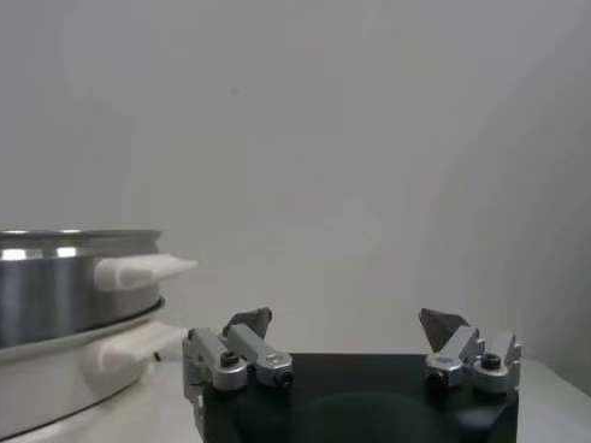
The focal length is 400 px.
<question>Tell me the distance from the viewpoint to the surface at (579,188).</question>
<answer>61.4 cm</answer>
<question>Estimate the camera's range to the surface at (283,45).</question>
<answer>67.8 cm</answer>
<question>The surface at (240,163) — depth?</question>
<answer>68.5 cm</answer>
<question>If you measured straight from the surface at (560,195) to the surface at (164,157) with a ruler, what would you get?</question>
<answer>66.5 cm</answer>
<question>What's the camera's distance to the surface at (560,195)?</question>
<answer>61.7 cm</answer>
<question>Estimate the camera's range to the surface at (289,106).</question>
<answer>67.5 cm</answer>
